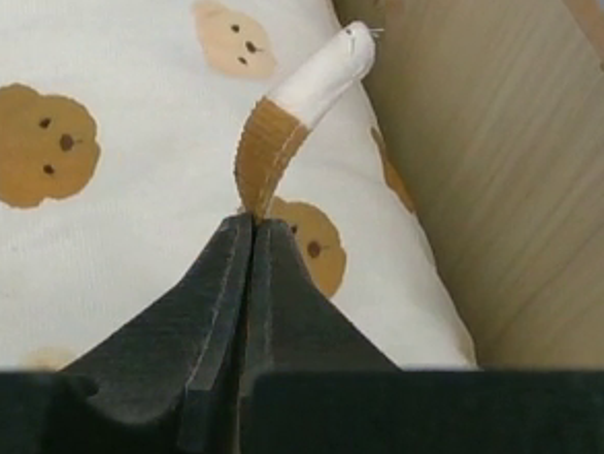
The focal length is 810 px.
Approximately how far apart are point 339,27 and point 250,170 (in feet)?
0.724

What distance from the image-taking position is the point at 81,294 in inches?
8.86

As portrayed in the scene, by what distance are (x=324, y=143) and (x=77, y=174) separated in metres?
0.088

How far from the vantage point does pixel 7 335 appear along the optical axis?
0.707 feet

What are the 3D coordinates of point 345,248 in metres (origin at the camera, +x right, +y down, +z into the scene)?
(0.014, 0.006, 0.261)

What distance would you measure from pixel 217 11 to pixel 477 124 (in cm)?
10.7

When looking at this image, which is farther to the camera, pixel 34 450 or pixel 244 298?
pixel 244 298

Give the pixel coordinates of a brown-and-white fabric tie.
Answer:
[297,100]

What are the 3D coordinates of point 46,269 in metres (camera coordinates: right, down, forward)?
(-0.071, 0.011, 0.226)

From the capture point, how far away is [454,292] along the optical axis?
13.43 inches

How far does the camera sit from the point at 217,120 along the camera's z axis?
26.4 cm

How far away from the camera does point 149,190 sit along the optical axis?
0.247 m

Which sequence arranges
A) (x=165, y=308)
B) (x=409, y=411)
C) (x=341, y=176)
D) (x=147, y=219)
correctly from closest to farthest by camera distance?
1. (x=409, y=411)
2. (x=165, y=308)
3. (x=147, y=219)
4. (x=341, y=176)

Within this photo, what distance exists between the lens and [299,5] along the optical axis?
1.053ft

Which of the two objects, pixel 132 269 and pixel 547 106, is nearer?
pixel 132 269

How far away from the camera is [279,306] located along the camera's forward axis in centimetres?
10.1

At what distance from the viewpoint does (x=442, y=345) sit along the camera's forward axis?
0.264 metres

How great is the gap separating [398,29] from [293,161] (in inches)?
4.66
